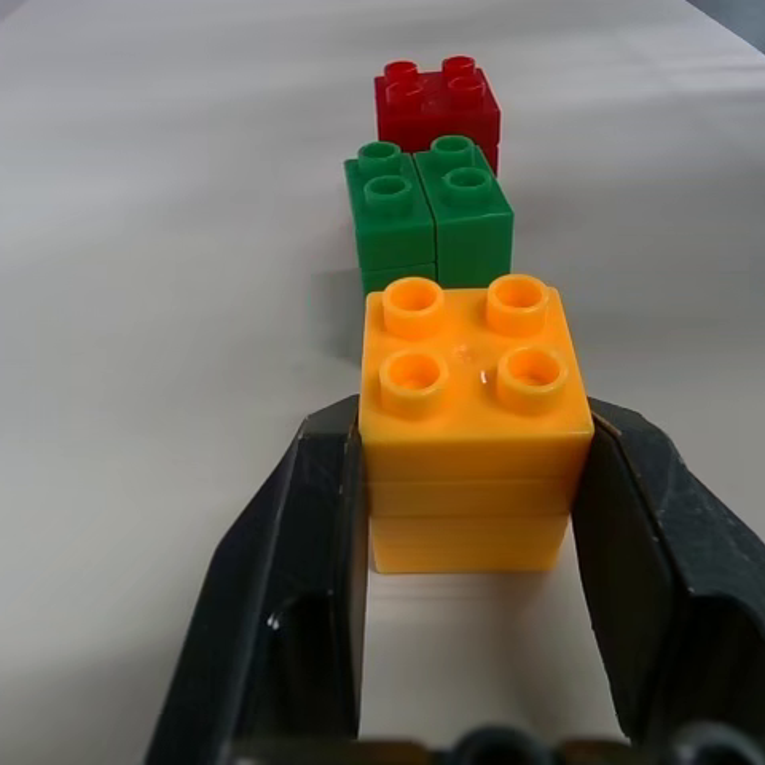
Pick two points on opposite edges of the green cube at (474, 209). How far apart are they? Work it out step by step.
Actual size ≈ 1.7 cm
Opposite edges: (434, 217), (507, 203)
Apparent size = √((507 - 434)² + (217 - 203)²) = 74 px
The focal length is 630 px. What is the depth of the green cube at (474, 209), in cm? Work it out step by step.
Depth = focal length · actual size / apparent size = 630 · 1.7 / 74 = 14.5 cm
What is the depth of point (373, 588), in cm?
9.4
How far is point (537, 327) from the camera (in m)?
0.09
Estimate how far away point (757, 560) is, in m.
0.06
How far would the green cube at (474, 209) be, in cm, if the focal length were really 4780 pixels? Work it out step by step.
Depth = focal length · actual size / apparent size = 4780 · 1.7 / 74 = 109.8 cm
